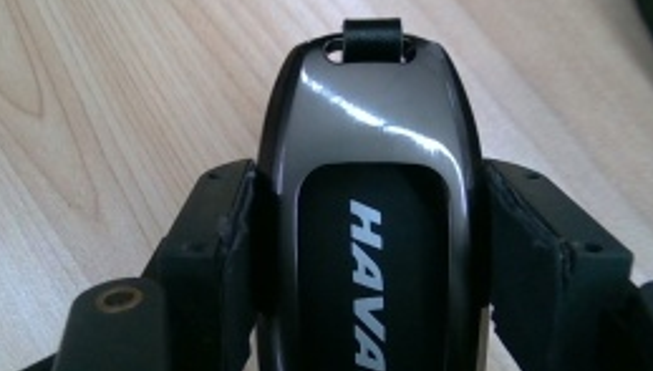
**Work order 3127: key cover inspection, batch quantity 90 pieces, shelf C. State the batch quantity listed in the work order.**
The batch quantity listed is 90 pieces.

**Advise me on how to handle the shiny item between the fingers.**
Grip it gently by its sides with soft pads so the polished casing doesn't get scratched.

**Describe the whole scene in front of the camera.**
A glossy dark item with pale capital letters on a black panel is held between two black gripper fingers. A short black strap loops through its top end. Behind it is a light surface with a wood-grain pattern.

**Depth reading at the glossy dark car key fob @ <369, 122> in m? Format: JSON**
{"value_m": 0.083}

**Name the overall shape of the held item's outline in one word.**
Oval

**I want to know how far the glossy dark car key fob @ <369, 122> is from the point at <92, 258>. I need it in m. Format: JSON**
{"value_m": 0.119}

